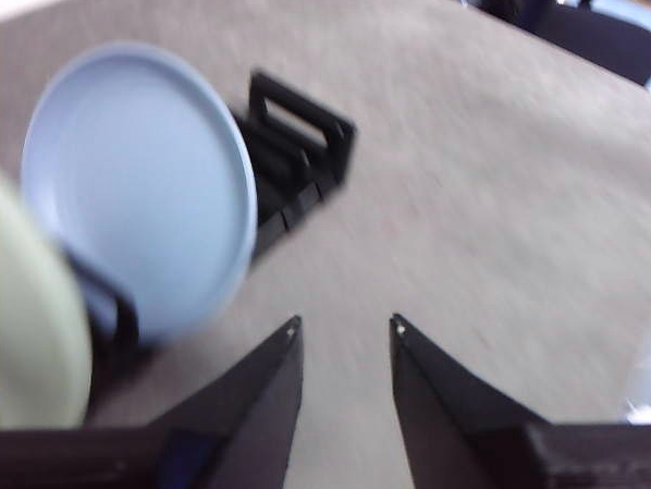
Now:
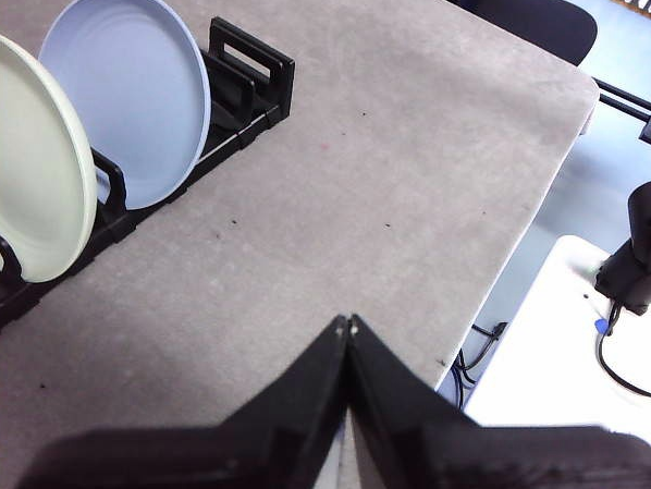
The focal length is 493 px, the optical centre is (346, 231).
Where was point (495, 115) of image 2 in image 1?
[599, 176]
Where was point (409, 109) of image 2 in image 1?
[492, 171]
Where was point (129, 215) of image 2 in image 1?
[144, 347]
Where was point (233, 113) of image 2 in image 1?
[277, 186]
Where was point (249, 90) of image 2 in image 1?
[300, 161]
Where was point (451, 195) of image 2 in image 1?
[560, 292]
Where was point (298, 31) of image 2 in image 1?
[351, 74]
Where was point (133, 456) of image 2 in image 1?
on the gripper
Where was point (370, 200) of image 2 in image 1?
[456, 304]
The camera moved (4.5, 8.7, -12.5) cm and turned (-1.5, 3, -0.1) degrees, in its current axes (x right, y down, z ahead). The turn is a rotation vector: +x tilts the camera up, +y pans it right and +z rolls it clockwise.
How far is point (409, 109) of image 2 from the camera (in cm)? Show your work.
Same point in image 1: (492, 171)
Lens distortion: small
Without the rotation = (492, 171) rotated by (1.5, -3, 0.1) degrees = (465, 159)
Shift in x = 465 - 409 = 56 px
Pixels from centre = 465 - 346 = 119 px
Depth = (focal length * move right - pixels from centre * move ahead) / shift = (493 * 4.5 - 119 * (-12.5)) / 56 = (2218.5 - (-1487.5)) / 56 = 3706 / 56 = 66.2 cm
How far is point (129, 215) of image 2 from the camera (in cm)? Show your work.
Same point in image 1: (144, 347)
Lens distortion: small
Without the rotation = (144, 347) rotated by (1.5, -3, 0.1) degrees = (114, 336)
Shift in y = 336 - 215 = 121 px
Pixels from centre = 336 - 231 = 105 px
Depth = (focal length * move down - pixels from centre * move ahead) / shift = (493 * 8.7 - 105 * (-12.5)) / 121 = (4289.1 - (-1312.5)) / 121 = 5601.6 / 121 = 46.3 cm
